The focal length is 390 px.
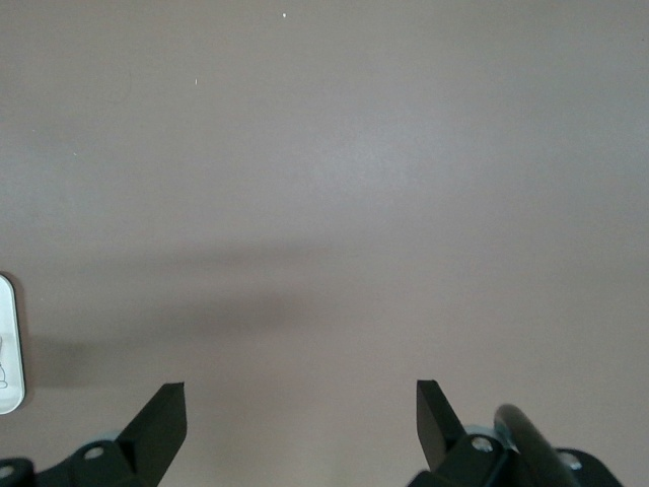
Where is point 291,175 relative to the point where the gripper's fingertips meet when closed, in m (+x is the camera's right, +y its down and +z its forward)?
(-0.041, -0.162, 0.411)

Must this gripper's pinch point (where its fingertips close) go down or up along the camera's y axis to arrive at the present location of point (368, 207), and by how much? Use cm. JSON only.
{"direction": "up", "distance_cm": 11.6}

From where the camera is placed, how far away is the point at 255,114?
0.563 metres

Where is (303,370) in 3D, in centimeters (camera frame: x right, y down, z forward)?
(-3.6, 19.6, 61.2)

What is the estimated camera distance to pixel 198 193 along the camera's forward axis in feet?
1.883

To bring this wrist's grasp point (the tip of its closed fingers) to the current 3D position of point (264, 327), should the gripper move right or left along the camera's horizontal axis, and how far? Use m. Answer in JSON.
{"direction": "left", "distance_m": 0.086}

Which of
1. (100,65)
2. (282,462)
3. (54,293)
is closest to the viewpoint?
(100,65)

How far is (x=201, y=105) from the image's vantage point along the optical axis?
0.559m

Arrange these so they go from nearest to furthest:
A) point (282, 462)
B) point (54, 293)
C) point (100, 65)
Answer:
point (100, 65)
point (54, 293)
point (282, 462)

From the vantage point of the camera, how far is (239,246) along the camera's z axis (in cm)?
58.5

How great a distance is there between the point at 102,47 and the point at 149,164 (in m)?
0.172

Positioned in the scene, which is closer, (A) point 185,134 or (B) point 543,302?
(A) point 185,134

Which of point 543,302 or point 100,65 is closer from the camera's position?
point 100,65

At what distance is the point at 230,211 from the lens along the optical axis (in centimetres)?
57.9

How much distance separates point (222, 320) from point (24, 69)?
1.475 feet

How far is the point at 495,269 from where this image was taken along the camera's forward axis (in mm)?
603

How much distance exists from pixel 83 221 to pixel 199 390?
1.009 ft

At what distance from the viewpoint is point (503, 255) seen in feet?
1.972

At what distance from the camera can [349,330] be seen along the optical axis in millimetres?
607

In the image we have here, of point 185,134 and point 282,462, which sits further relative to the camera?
point 282,462

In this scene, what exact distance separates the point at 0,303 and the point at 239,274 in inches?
14.02

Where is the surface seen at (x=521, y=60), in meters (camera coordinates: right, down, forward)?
(0.283, -0.269, 0.566)

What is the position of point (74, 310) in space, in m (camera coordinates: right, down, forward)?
(-0.382, 0.100, 0.588)

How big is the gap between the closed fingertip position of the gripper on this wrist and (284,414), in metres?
0.505

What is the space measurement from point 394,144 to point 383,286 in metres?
0.213

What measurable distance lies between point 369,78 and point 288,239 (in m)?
0.261

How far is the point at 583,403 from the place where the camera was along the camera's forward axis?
0.636m
